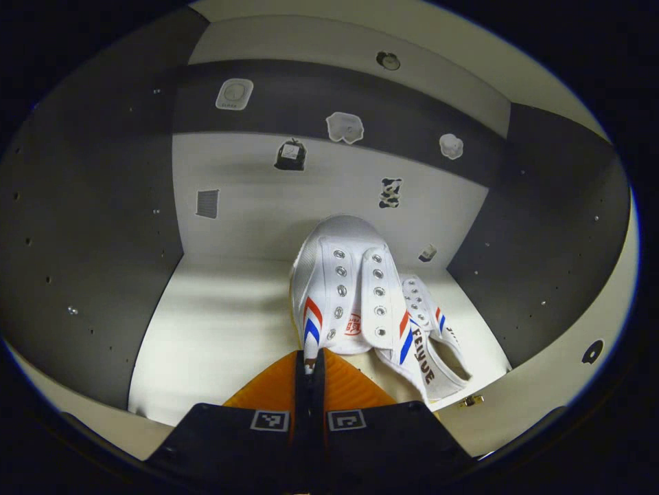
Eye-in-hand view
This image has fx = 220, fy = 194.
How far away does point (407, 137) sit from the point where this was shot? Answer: 247 millimeters.
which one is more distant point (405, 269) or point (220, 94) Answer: Point (405, 269).
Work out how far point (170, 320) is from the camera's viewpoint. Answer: 196 millimeters.
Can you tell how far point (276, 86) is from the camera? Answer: 180 millimeters.
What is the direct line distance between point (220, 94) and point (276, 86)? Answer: 66 millimeters.
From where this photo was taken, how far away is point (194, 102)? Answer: 166 millimeters.
